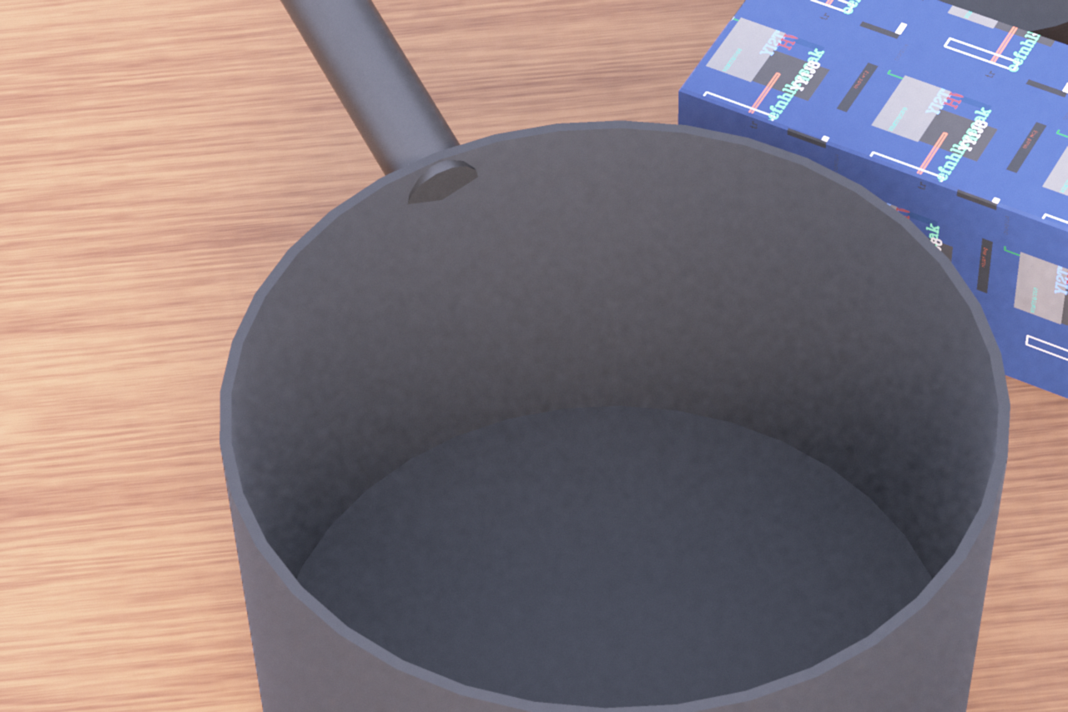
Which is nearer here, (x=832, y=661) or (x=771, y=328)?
(x=832, y=661)

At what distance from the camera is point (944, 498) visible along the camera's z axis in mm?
1018

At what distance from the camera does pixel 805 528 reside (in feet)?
3.471

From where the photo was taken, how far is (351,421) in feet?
3.427

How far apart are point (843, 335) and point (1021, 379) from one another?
0.290ft

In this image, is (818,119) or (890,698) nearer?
(890,698)

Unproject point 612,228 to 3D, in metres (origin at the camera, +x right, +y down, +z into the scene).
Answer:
(0.022, -0.035, 1.037)

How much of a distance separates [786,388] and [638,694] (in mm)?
103

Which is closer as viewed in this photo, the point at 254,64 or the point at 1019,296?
the point at 1019,296

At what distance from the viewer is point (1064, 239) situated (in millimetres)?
1048

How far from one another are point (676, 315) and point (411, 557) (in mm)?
102

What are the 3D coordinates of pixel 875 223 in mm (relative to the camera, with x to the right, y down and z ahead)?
(91, -35, 992)

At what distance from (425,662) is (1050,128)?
236 millimetres

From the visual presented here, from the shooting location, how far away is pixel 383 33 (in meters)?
1.026

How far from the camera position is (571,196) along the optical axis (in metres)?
1.027

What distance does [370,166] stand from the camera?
1.162m

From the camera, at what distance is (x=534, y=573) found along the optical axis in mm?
1049

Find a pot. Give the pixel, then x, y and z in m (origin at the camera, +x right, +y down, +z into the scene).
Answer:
(606, 426), at (0.021, 0.020, 1.084)
